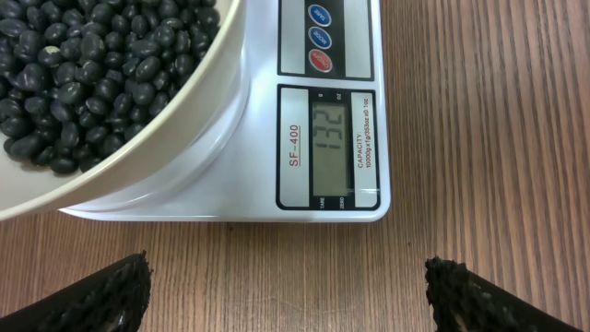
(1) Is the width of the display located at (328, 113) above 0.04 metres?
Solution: No.
